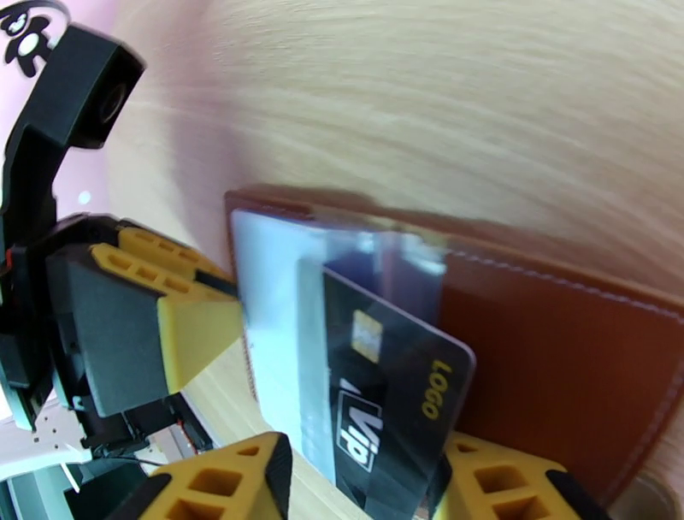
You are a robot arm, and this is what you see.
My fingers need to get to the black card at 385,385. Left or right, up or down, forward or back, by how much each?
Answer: 0.5 centimeters right, 2.4 centimeters up, 0.1 centimeters forward
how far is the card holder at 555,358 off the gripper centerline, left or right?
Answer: 3.9 centimeters right
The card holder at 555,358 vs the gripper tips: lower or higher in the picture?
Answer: higher
